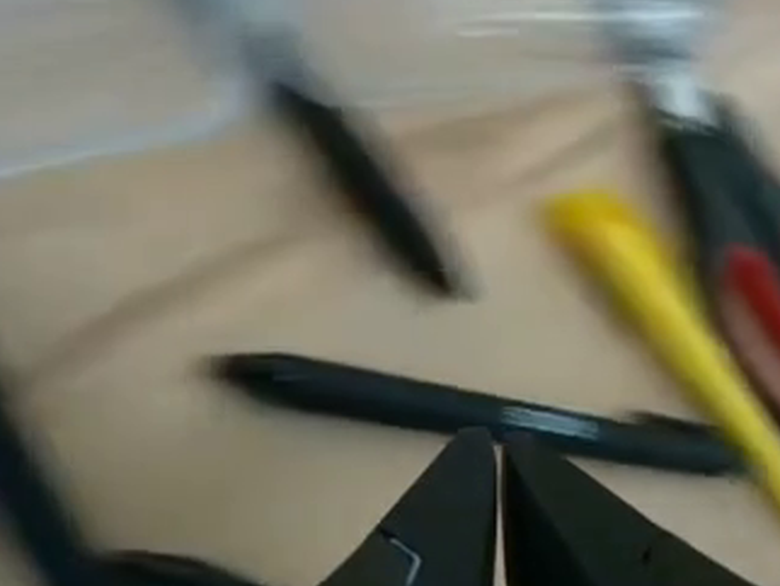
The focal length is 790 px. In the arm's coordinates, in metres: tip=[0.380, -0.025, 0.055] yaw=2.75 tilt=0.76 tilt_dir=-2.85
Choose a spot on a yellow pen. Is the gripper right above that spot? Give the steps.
Yellow pen: pixel (686, 357)
Spot straight below the gripper: (258, 444)
Gap right in the image ~ 0.126 m
Gap up in the image ~ 0.023 m
Image right, in the arm's axes = (cos(yaw), sin(yaw)) = (cos(2.75), sin(2.75)) = (-0.924, 0.382)
Image up, in the arm's axes = (-sin(yaw), cos(yaw)) = (-0.382, -0.924)
Move = gap right * image right + gap up * image up = 0.126 * (-0.924, 0.382) + 0.023 * (-0.382, -0.924) = (-0.125, 0.027) m
New position = tip + move = (0.380, -0.025) + (-0.125, 0.027) = (0.255, 0.002) m
Length of the move = sqrt((-0.125)**2 + 0.027**2) = 0.128 m
Lined up (within 0.02 m)? 0.128 >= 0.02, so no
